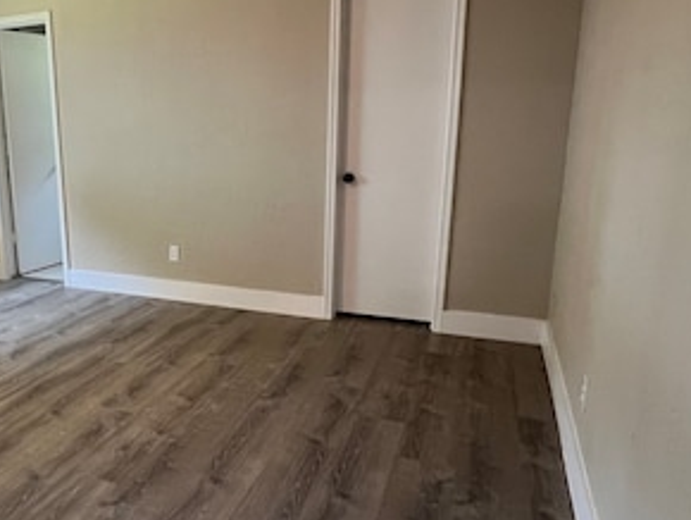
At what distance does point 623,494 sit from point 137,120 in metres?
3.55

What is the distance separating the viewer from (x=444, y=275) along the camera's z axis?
12.7 ft

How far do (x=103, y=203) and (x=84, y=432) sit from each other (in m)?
2.31

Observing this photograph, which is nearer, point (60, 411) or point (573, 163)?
point (60, 411)

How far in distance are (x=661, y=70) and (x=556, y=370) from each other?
5.66ft

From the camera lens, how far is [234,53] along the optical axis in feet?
12.6

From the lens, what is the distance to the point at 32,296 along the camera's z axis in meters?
4.21

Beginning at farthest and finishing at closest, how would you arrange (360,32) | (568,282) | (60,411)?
(360,32)
(568,282)
(60,411)

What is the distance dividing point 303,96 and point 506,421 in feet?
7.12

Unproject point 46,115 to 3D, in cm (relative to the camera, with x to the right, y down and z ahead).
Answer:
(-272, -133, 495)

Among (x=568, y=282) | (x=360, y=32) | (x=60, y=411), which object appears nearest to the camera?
(x=60, y=411)

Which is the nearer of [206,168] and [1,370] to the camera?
[1,370]

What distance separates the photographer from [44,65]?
487 cm

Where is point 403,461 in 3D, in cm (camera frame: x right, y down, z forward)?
(19, 79, 249)

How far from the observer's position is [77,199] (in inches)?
169

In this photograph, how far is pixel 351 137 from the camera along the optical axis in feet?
12.8

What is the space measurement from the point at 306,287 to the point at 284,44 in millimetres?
1565

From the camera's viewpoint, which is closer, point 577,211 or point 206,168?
point 577,211

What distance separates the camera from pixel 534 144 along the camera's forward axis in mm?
3630

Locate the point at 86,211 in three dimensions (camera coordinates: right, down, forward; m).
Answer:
(-2.02, -0.39, 4.31)

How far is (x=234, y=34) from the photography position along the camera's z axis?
12.5 feet

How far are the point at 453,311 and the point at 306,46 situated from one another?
1.85m

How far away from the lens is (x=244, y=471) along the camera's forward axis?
2.30 m
